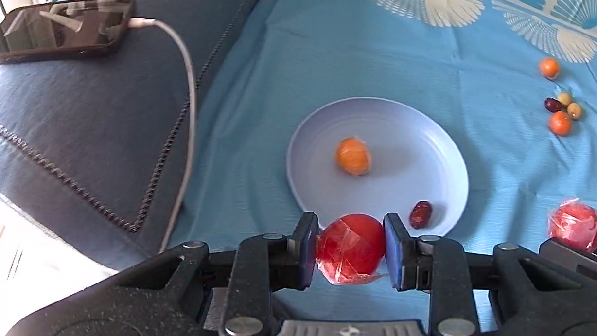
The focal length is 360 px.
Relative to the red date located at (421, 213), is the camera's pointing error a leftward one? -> yes
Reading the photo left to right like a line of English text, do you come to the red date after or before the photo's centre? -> after
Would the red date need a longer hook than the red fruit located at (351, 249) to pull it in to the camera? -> yes
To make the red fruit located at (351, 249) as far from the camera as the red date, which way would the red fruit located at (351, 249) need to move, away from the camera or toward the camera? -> away from the camera
